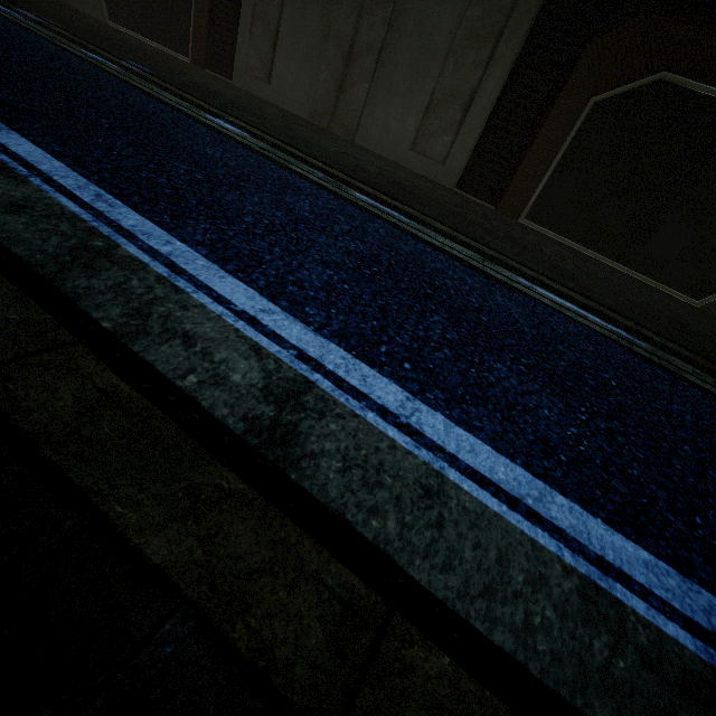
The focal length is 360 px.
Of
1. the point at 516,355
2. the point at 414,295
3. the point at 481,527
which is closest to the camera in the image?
the point at 481,527

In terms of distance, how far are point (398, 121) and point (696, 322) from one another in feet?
25.5

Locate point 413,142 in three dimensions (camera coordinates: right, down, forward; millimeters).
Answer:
(1404, -5461, 9078)

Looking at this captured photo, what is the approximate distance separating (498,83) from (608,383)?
8.27 meters

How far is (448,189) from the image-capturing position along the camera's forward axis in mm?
8695

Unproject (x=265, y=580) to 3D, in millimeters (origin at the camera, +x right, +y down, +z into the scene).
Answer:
(-214, 514, 828)

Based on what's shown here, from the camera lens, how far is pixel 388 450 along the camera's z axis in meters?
1.31

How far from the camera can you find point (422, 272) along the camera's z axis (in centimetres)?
310

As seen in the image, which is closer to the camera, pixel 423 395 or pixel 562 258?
pixel 423 395

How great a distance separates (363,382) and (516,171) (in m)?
8.83

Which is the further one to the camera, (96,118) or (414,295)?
(96,118)

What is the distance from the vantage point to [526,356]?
8.04 ft

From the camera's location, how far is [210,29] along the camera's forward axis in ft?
35.2

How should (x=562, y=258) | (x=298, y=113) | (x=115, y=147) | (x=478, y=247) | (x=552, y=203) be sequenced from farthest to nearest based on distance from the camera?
(x=298, y=113)
(x=552, y=203)
(x=562, y=258)
(x=478, y=247)
(x=115, y=147)

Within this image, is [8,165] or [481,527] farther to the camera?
[8,165]

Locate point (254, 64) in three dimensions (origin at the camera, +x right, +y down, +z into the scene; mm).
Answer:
(-2997, -8504, 10367)

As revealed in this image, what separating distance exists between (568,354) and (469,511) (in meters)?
2.07

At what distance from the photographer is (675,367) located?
3529 millimetres

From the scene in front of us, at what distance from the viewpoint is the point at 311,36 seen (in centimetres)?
939

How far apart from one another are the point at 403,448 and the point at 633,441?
155 centimetres

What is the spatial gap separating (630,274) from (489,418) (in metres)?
8.56

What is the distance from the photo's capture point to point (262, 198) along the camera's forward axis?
10.4ft

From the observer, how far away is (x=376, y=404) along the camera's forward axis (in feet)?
4.90
